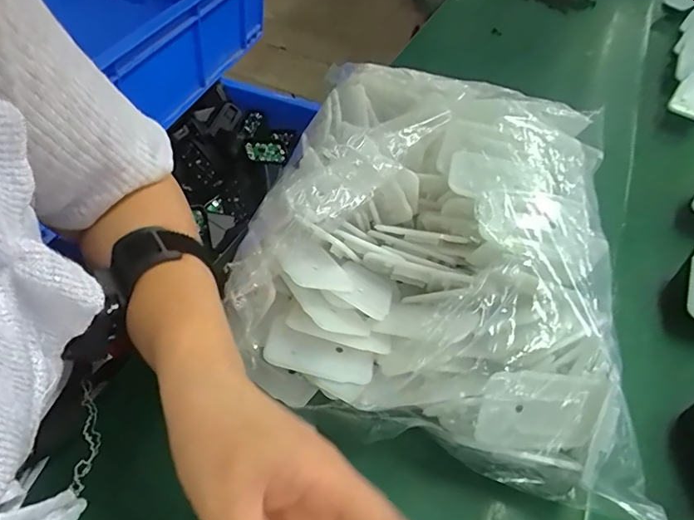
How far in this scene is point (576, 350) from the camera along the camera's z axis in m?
0.261

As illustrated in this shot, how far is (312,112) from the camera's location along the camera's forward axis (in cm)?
70.7

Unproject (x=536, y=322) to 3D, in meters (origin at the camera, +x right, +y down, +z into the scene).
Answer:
(0.103, 0.035, 0.264)

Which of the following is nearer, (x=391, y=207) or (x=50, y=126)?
(x=50, y=126)

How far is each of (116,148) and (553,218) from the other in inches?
10.48

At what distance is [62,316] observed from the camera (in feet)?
0.626

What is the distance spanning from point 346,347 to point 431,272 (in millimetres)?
79

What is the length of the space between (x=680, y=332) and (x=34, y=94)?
1.468 ft

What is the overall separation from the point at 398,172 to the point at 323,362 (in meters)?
0.141

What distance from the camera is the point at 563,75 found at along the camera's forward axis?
1.955ft

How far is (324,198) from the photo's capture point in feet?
0.987

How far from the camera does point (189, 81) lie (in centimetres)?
68.2

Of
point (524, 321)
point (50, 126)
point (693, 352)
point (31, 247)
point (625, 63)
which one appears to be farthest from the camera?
point (625, 63)

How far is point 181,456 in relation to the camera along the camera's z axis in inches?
7.56

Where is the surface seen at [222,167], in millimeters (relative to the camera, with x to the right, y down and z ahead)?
(-182, -134, 673)

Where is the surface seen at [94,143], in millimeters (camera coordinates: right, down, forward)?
(-139, -64, 250)

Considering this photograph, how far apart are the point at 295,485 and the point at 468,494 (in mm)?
144

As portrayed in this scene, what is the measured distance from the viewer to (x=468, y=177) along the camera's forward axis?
1.033 feet

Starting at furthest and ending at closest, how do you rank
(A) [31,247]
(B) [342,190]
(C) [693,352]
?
(C) [693,352]
(B) [342,190]
(A) [31,247]

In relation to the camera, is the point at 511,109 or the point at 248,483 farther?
the point at 511,109

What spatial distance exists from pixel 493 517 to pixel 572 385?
3.51 inches

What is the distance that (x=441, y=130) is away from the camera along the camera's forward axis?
0.348m

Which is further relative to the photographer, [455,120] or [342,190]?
[455,120]
